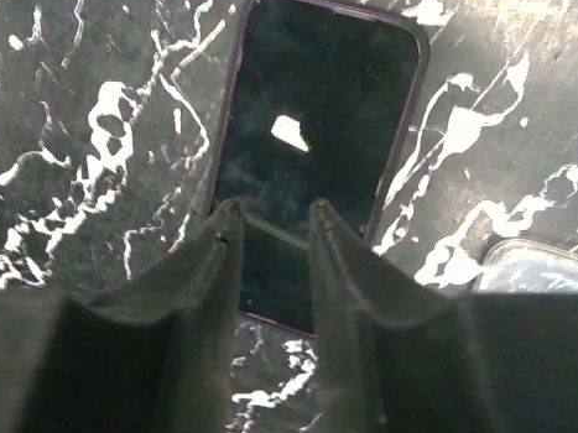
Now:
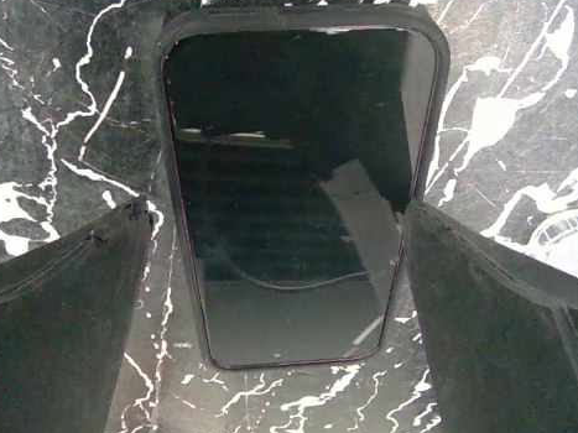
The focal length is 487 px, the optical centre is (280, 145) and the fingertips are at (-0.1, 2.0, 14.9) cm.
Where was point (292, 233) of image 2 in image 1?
[292, 173]
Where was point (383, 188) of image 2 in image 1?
[366, 156]
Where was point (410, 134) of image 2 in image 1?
[396, 109]
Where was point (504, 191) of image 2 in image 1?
[466, 201]
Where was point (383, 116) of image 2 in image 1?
[376, 88]
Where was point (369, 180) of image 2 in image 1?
[357, 144]
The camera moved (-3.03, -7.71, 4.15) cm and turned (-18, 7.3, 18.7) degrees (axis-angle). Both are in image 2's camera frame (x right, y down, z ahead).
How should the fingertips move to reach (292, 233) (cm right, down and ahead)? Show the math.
Match in image 1: (292, 173)
Lens distortion: small
Corrected for the turn = (292, 173) rotated by (18, -7.3, -18.7) degrees = (213, 24)
Disparity in y = 24 − 233 = -209 px
Pixels from centre = 24 − 145 = -121 px
Depth = (focal length × move down − pixels from centre × move ahead) ÷ disparity = (487 × (-7.71) − (-121) × 4.15) ÷ (-209) = (-3754.77 − (-502.15)) ÷ (-209) = -3252.62 ÷ (-209) = 15.6 cm
Right of the camera = (x − centre x) × depth ÷ focal length = (292 − 280) × 15.6 ÷ 487 = 0.4 cm
Down from the camera = (y − centre y) × depth ÷ focal length = (233 − 145) × 15.6 ÷ 487 = 2.8 cm
Offset = (right, down, depth) − fingertips = (0.4, 2.8, 15.6) − (-0.1, 2.0, 14.9) = (0.5, 0.8, 0.7) cm
Between the fingers? maybe
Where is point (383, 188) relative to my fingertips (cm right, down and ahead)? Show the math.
Match in image 1: (366, 156)
Lens distortion: small
Corrected for the turn = (366, 156) rotated by (18, -7.3, -18.7) degrees = (280, -17)
Disparity in y = -17 − 188 = -205 px
Pixels from centre = -17 − 145 = -162 px
Depth = (focal length × move down − pixels from centre × move ahead) ÷ disparity = (487 × (-7.71) − (-162) × 4.15) ÷ (-205) = (-3754.77 − (-672.3)) ÷ (-205) = -3082.47 ÷ (-205) = 15.0 cm
Right of the camera = (x − centre x) × depth ÷ focal length = (383 − 280) × 15.0 ÷ 487 = 3.2 cm
Down from the camera = (y − centre y) × depth ÷ focal length = (188 − 145) × 15.0 ÷ 487 = 1.3 cm
Offset = (right, down, depth) − fingertips = (3.2, 1.3, 15.0) − (-0.1, 2.0, 14.9) = (3.3, -0.7, 0.1) cm
Between the fingers? maybe
